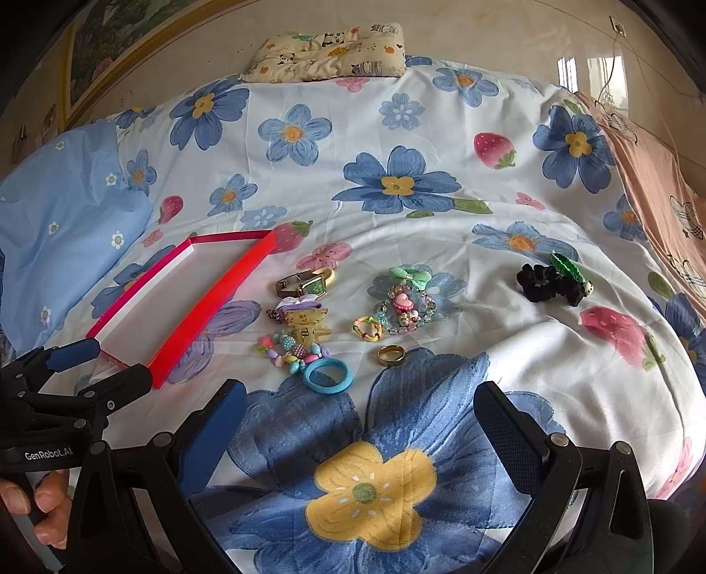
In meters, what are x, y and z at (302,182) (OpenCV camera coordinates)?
(-0.132, -0.285, 0.594)

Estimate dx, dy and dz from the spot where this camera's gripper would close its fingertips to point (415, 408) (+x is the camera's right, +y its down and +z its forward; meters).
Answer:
(0.033, 0.025, 0.019)

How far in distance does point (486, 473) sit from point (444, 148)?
0.649 metres

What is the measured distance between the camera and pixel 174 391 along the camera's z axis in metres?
0.202

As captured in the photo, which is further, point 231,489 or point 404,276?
point 404,276

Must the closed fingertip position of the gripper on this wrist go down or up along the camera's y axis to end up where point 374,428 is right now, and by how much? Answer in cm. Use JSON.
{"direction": "down", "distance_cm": 3.5}

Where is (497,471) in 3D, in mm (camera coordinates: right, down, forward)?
(81, 98, 121)

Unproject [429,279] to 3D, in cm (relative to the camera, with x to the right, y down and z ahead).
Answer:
(7.7, -2.5, 28.8)

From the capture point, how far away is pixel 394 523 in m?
0.108

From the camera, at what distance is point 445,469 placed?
0.427 feet

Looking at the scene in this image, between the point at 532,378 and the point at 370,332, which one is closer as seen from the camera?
the point at 532,378

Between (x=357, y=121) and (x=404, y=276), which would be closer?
(x=404, y=276)

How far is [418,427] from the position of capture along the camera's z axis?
0.464 ft

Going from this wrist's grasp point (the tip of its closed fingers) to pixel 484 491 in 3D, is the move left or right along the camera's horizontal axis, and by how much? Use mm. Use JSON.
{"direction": "right", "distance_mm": 70}

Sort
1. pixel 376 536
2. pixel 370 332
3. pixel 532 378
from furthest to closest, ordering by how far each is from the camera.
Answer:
pixel 370 332, pixel 532 378, pixel 376 536

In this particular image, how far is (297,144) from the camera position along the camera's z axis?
0.555 meters

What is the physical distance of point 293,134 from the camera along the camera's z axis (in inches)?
21.49

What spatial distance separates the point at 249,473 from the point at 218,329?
176mm

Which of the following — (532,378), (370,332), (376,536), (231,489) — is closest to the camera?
(376,536)

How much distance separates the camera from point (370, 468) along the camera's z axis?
0.128m

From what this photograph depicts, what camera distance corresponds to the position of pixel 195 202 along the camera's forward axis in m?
0.611

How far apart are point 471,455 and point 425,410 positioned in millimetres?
41

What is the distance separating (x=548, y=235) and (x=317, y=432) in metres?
0.443

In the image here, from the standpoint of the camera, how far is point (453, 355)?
207 millimetres

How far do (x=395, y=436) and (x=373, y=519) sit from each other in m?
0.050

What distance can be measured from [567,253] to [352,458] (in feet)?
1.301

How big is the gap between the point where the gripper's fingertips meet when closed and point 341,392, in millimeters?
60
